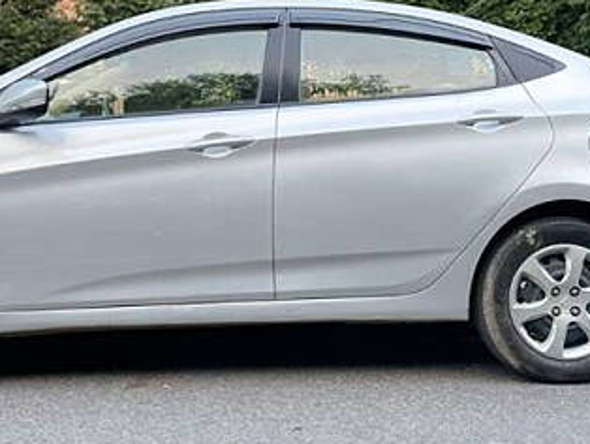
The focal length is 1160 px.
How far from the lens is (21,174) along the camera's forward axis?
511cm

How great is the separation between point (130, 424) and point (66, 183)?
1100 millimetres

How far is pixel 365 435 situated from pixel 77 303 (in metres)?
1.42

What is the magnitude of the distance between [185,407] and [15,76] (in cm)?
169

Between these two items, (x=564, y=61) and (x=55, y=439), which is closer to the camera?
(x=55, y=439)

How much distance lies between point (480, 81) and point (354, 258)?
3.45 feet

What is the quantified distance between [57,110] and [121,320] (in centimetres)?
101

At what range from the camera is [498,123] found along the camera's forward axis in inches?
213

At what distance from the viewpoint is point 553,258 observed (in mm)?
5412

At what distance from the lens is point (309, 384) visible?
18.1 ft

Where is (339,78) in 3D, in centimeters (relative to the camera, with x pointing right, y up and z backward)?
(21, 68, -546)

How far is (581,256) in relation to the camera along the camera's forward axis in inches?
212

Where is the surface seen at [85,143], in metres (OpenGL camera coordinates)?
(-0.94, 0.35, -5.17)

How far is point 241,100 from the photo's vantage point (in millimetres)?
5372

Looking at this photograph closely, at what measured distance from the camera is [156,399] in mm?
5245

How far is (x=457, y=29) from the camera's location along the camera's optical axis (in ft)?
18.4

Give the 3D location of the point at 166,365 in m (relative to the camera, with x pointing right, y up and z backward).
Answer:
(-0.65, -0.72, -5.86)

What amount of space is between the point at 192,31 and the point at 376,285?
1464mm

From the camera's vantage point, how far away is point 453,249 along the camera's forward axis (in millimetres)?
5375
